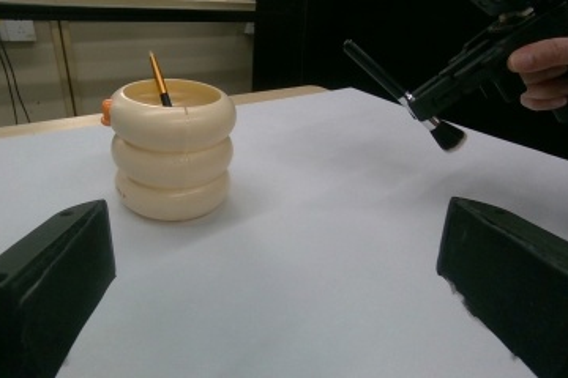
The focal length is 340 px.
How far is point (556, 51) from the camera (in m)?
0.26
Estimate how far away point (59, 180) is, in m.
0.33
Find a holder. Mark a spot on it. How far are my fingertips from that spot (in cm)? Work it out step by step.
Where the fingertips would meet: pixel (270, 211), depth ~ 11.4 cm
Holder: pixel (172, 150), depth ~ 25.2 cm
Forward = object depth - fingertip depth = 25.2 - 11.4 = 13.8 cm
Right of the fingertips ~ -6.0 cm
Down from the fingertips ~ -3.6 cm
Total distance = sqrt(forward**2 + right**2 + down**2) = sqrt(13.8**2 + (-6.0)**2 + (-3.6)**2) = 15.5 cm
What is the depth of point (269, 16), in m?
1.37
